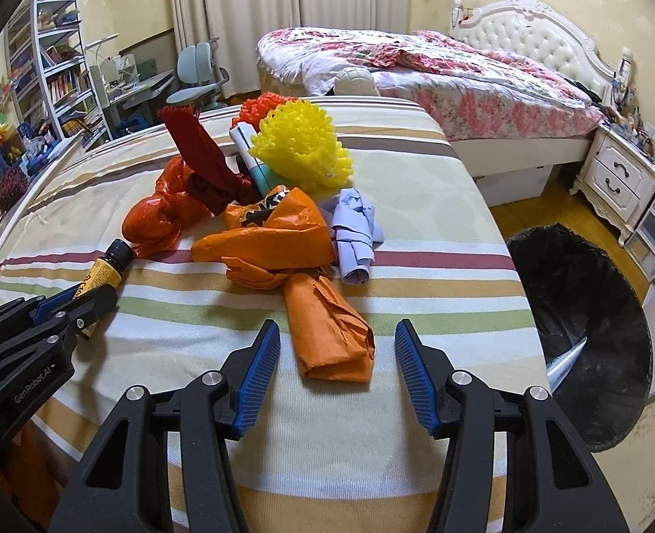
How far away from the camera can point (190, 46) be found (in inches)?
60.52

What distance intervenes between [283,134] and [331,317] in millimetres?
100

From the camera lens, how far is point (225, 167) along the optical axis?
0.146 metres

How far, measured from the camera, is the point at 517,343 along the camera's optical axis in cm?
11.4

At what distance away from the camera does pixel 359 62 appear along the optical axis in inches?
20.92

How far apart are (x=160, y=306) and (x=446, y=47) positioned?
229.3 centimetres

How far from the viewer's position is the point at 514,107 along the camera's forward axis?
0.640m

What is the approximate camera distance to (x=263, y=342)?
3.95 inches

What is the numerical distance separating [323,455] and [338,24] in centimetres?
312.6

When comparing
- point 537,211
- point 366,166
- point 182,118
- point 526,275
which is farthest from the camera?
point 537,211

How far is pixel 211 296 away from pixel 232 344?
32mm

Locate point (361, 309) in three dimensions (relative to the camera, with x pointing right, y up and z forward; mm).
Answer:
(16, -21, 131)

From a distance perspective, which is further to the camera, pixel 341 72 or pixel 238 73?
pixel 238 73

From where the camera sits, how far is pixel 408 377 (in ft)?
0.316

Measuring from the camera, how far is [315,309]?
4.53 inches

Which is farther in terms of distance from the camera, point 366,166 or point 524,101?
point 524,101

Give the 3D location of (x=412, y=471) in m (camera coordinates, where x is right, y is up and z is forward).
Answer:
(0.033, -0.083, 0.083)

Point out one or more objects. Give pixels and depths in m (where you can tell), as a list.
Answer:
- red plastic bag [165,212]: 0.156 m
- crumpled orange paper [333,335]: 0.107 m
- striped table [425,282]: 0.140 m
- nightstand [620,181]
- black-lined trash bin [584,326]
- bed [425,71]: 0.560 m
